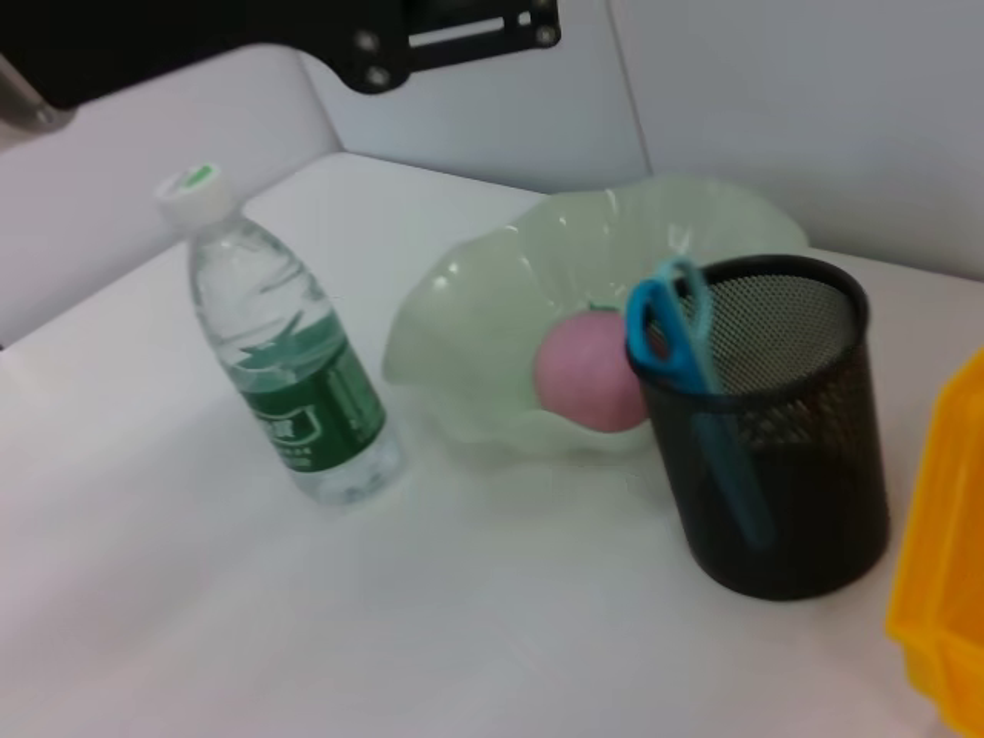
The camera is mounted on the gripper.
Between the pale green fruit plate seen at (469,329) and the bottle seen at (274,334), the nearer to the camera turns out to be the bottle.
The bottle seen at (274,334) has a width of 2.2 in.
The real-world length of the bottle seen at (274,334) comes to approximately 7.0 in.
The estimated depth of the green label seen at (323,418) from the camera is 17.5 in.
